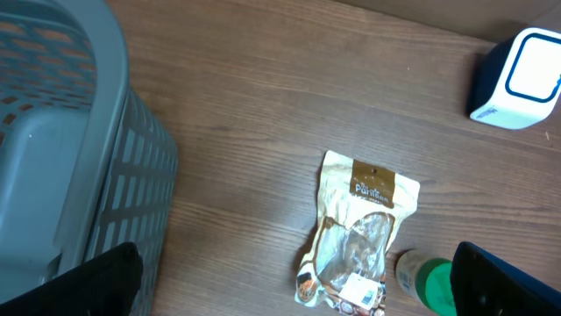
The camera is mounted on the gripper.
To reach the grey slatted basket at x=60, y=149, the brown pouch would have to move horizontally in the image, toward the left.
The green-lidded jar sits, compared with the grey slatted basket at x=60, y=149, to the right in the photo.
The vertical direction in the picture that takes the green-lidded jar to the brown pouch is up.
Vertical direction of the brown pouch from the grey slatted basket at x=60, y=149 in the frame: down
